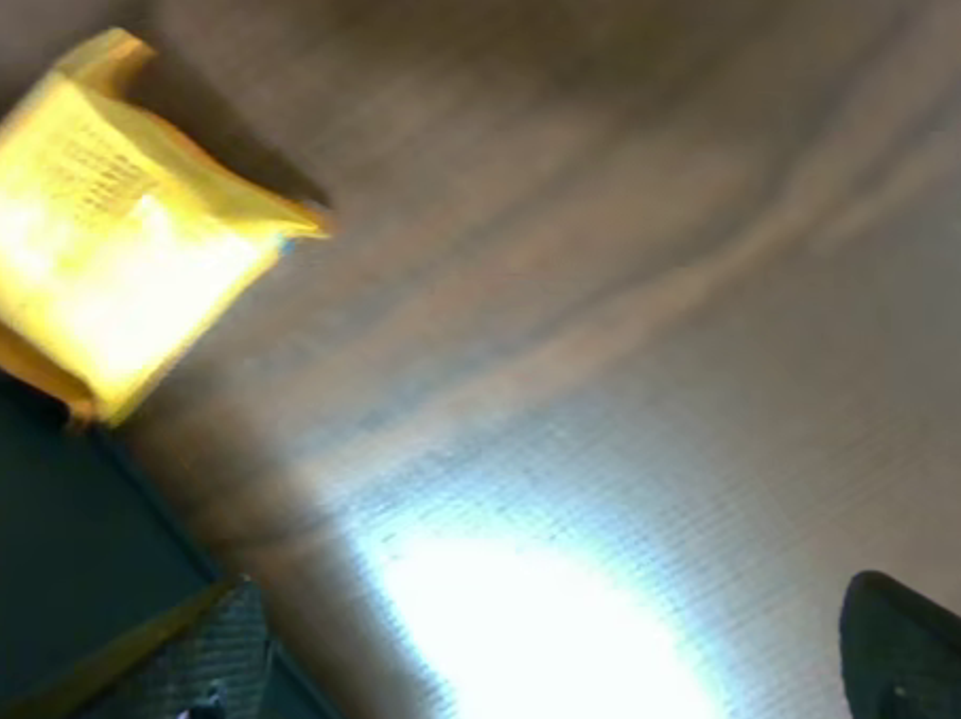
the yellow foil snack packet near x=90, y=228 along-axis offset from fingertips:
6.8 cm
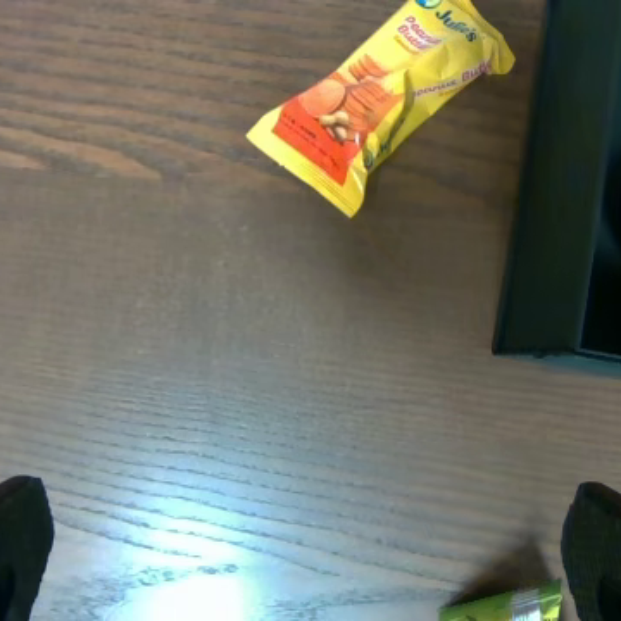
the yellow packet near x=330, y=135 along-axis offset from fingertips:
19.1 cm
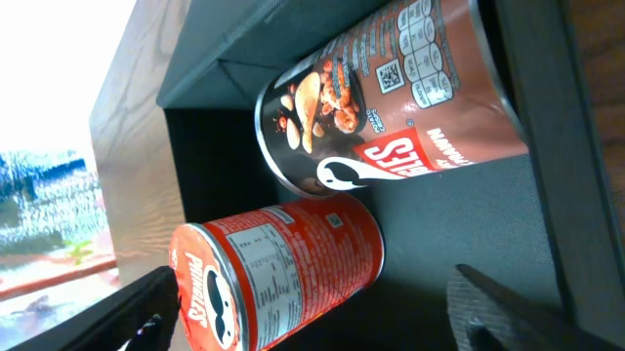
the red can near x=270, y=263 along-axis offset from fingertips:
3.6 cm
